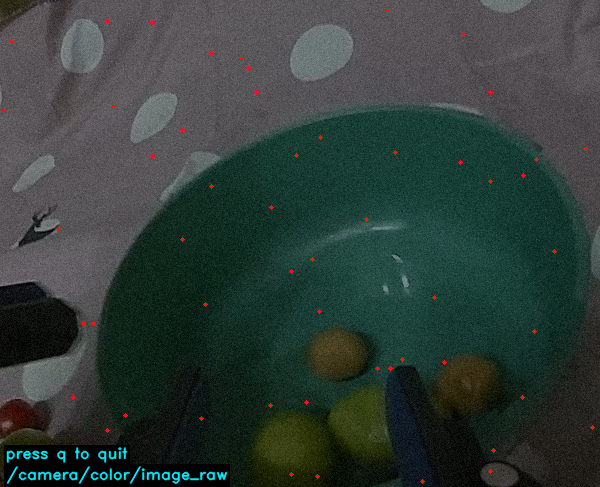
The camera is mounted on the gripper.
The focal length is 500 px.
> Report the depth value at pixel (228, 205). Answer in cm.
~28.3 centimeters
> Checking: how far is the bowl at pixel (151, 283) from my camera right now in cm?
~24.9 centimeters
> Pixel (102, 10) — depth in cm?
~56.5 centimeters
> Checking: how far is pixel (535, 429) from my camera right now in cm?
~18.8 centimeters
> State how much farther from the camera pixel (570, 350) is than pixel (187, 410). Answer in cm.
~3.3 centimeters
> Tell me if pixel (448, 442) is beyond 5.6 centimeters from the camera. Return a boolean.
true
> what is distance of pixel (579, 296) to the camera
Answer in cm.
~14.3 centimeters
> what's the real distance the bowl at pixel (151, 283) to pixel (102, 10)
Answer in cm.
~48.7 centimeters
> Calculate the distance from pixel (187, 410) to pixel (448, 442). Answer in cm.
~5.3 centimeters
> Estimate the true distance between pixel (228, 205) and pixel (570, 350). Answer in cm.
~20.0 centimeters
